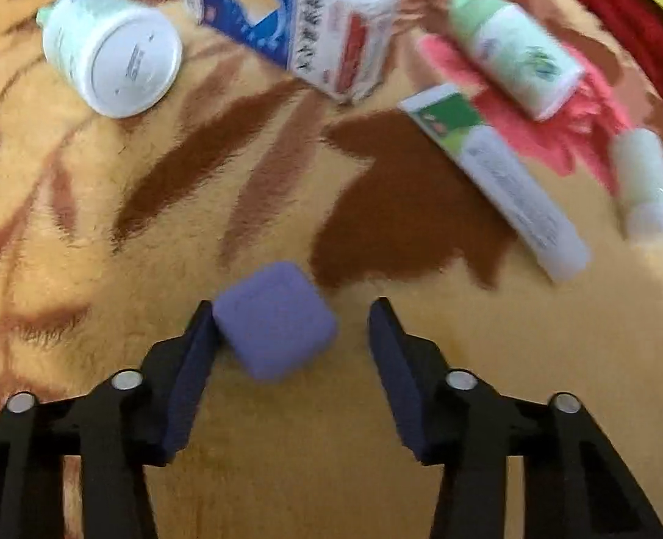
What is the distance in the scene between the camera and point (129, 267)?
0.376ft

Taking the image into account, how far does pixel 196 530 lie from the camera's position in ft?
0.288

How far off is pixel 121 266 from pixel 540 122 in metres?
0.226

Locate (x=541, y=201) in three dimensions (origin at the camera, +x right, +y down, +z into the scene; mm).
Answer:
(93, -27, 144)

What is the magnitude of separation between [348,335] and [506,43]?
6.68 inches

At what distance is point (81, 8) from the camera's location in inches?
3.80

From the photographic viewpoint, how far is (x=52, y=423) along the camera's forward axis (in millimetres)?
62

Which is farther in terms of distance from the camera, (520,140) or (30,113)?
(520,140)

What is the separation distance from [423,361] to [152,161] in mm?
117

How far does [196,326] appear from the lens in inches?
3.91

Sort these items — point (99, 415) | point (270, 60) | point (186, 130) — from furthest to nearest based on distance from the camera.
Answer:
1. point (270, 60)
2. point (186, 130)
3. point (99, 415)

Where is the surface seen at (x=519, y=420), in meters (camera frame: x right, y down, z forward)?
(0.044, 0.036, 0.075)

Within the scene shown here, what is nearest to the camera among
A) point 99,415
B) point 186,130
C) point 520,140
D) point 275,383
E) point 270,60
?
point 99,415

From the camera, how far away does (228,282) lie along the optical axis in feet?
0.398

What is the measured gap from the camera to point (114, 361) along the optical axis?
0.103 metres

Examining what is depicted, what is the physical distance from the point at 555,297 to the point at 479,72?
0.446 feet

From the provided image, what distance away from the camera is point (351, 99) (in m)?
0.153

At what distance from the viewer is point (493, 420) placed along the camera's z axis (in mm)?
70

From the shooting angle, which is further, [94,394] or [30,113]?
[30,113]

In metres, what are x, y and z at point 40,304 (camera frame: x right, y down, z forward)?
(-0.100, 0.016, 0.101)

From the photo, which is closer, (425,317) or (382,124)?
(425,317)

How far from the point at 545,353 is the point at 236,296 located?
0.123 m

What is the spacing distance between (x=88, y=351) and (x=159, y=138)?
0.086m
